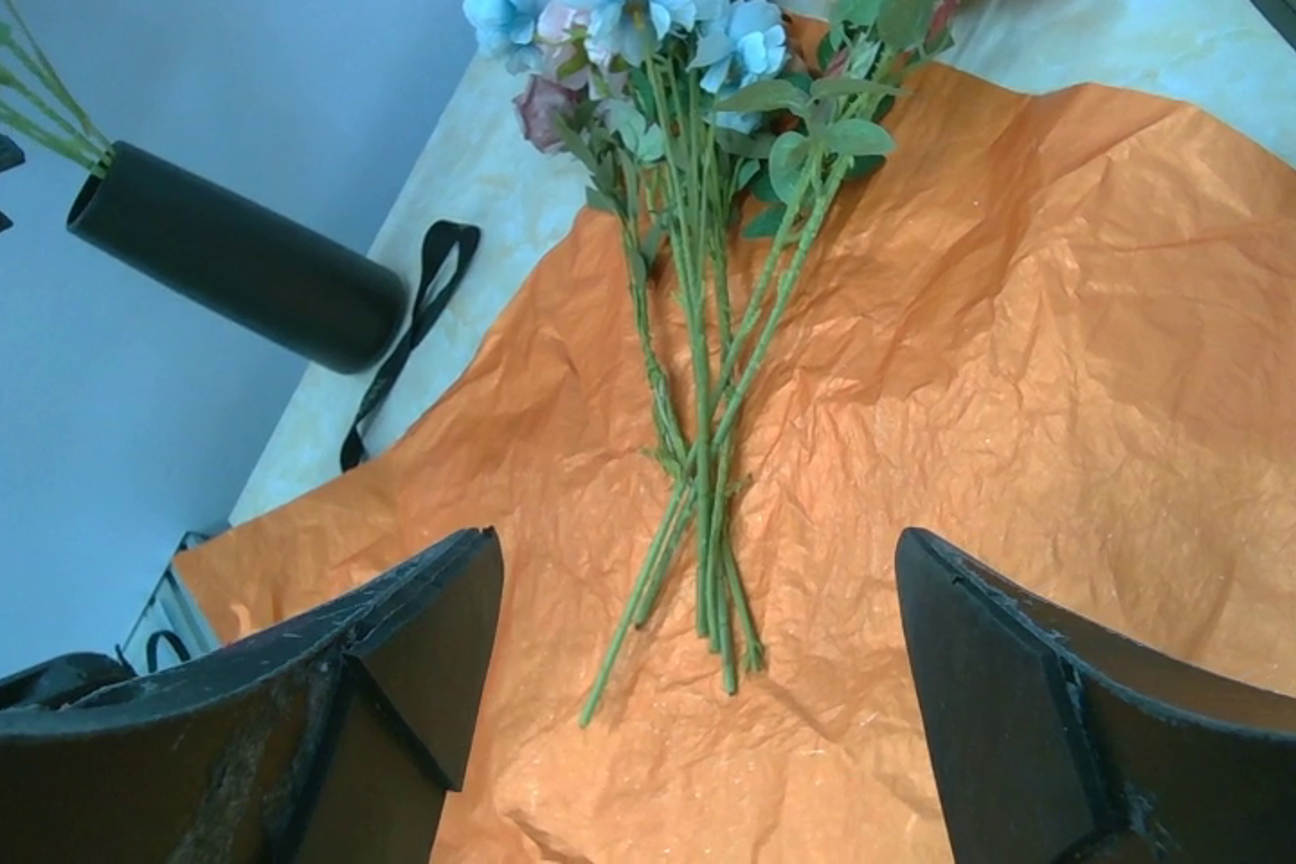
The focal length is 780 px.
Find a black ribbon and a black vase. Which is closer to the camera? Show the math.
Black ribbon: pixel (450, 238), depth ≈ 62.3 cm
Black vase: pixel (206, 242), depth ≈ 53.8 cm
Depths: 53.8 < 62.3
Answer: black vase
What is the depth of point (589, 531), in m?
0.427
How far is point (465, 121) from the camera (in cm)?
71.2
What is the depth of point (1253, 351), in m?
0.259
